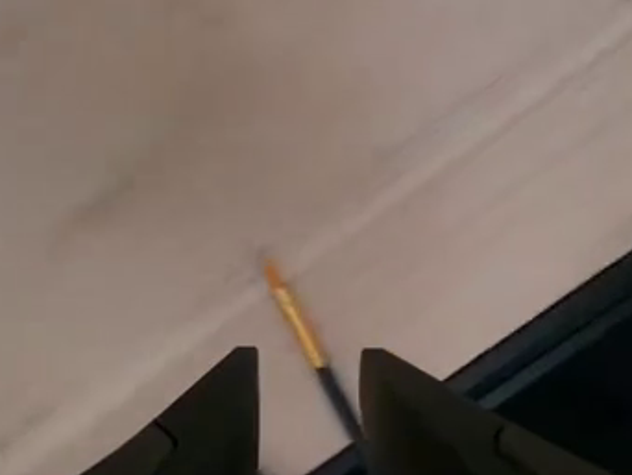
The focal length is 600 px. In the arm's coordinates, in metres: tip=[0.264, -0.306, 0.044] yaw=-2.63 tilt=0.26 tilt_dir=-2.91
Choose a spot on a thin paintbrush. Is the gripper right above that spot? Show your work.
Thin paintbrush: pixel (296, 322)
Going straight down, the gripper lands at: (251, 275)
Offset right in the image: about 0.012 m
Offset up in the image: about -0.015 m
Image right, in the arm's axes = (cos(yaw), sin(yaw)) = (cos(-2.63), sin(-2.63)) = (-0.872, -0.490)
Image up, in the arm's axes = (-sin(yaw), cos(yaw)) = (0.490, -0.872)
Move = offset right * image right + offset up * image up = 0.012 * (-0.872, -0.490) + (-0.015) * (0.490, -0.872) = (-0.018, 0.007) m
New position = tip + move = (0.264, -0.306) + (-0.018, 0.007) = (0.246, -0.299) m
Distance to move = sqrt((-0.018)^2 + 0.007^2) = 0.019 m
Lined up (within 0.02 m)? 0.019 < 0.02, so yes
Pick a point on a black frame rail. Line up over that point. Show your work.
Black frame rail: pixel (623, 289)
Going straight down, the gripper lands at: (251, 275)
Offset right in the image: about 0.110 m
Offset up in the image: about -0.014 m
Image right, in the arm's axes = (cos(yaw), sin(yaw)) = (cos(-2.63), sin(-2.63)) = (-0.872, -0.490)
Image up, in the arm's axes = (-sin(yaw), cos(yaw)) = (0.490, -0.872)
Move = offset right * image right + offset up * image up = 0.110 * (-0.872, -0.490) + (-0.014) * (0.490, -0.872) = (-0.103, -0.042) m
New position = tip + move = (0.264, -0.306) + (-0.103, -0.042) = (0.161, -0.348) m
Distance to move = sqrt((-0.103)^2 + (-0.042)^2) = 0.111 m
Lined up before the move (within 0.02 m)? 0.111 >= 0.02, so no
